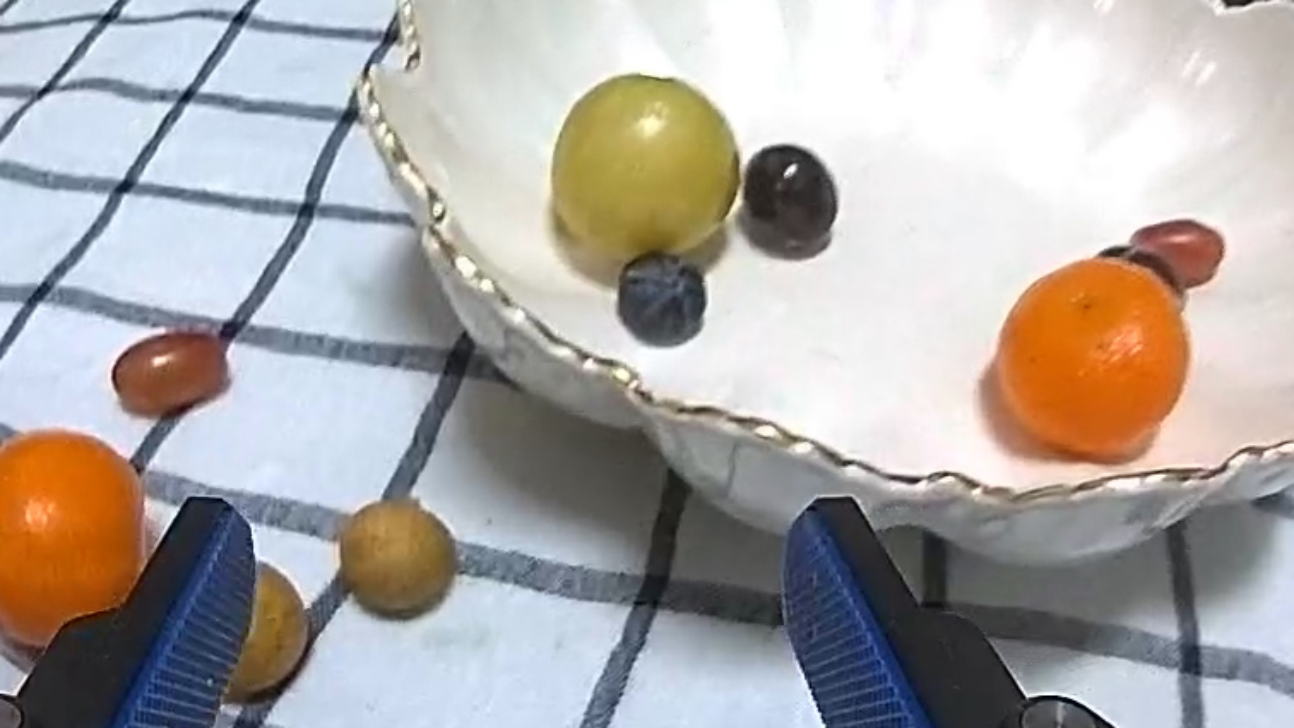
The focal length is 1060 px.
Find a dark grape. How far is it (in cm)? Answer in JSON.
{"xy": [788, 201], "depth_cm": 26.9}
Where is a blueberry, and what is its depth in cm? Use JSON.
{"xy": [659, 295], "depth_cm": 24.8}
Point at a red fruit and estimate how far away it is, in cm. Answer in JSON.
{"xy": [1180, 249], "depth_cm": 25.1}
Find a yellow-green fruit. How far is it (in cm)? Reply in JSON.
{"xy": [644, 160], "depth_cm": 25.2}
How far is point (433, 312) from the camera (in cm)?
27.5
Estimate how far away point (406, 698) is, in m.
0.188
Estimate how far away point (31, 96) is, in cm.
35.9
